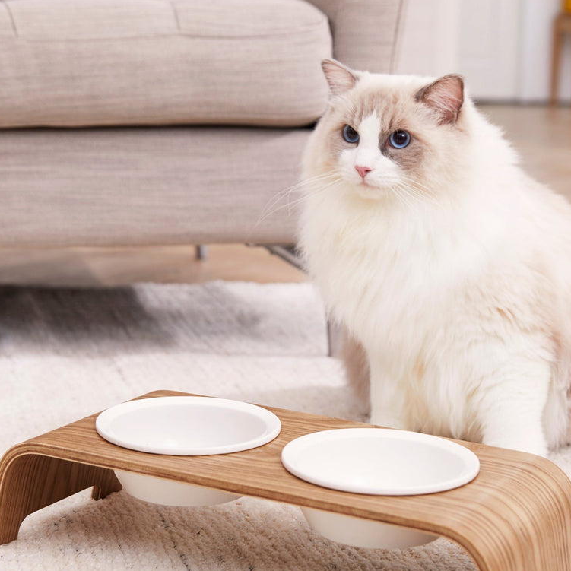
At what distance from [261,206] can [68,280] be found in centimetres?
77

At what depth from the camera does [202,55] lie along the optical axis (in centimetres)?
143

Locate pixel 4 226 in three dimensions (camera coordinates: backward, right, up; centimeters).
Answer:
(-147, -44, 9)

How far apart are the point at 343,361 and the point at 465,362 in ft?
1.01

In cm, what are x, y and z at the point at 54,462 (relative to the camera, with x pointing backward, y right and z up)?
(-96, -23, -18)

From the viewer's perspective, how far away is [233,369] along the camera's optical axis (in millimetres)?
1510

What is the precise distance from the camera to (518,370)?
1057 millimetres

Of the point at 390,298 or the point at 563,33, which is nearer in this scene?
the point at 390,298

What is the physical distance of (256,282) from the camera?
208 cm

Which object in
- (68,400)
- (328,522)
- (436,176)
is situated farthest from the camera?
(68,400)

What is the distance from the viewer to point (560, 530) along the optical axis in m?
0.80

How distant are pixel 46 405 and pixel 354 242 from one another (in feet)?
1.78

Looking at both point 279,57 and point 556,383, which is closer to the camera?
point 556,383

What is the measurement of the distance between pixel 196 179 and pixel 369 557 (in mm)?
780

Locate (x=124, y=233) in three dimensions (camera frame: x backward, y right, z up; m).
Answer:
(-1.51, -0.26, 0.08)

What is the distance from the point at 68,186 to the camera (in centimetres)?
148

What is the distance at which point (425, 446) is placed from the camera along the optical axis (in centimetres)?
86

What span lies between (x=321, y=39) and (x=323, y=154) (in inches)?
19.5

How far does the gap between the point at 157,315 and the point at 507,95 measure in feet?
15.3

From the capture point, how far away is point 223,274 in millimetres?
2177

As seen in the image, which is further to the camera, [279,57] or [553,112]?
[553,112]

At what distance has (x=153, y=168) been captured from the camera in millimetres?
1501

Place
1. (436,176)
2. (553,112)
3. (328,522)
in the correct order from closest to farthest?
(328,522)
(436,176)
(553,112)
